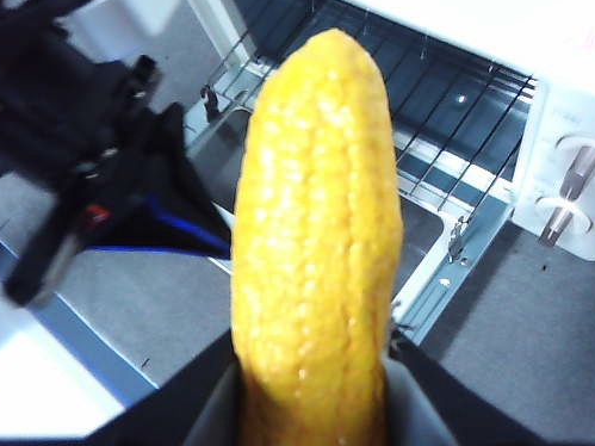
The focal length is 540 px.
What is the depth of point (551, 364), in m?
0.389
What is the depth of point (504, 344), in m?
0.401
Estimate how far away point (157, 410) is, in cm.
8.8
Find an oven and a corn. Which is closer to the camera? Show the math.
Oven: at (592, 93), depth ~ 24.9 cm
Corn: at (316, 260), depth ~ 9.7 cm
Comparison: 9.7 < 24.9
Closer: corn
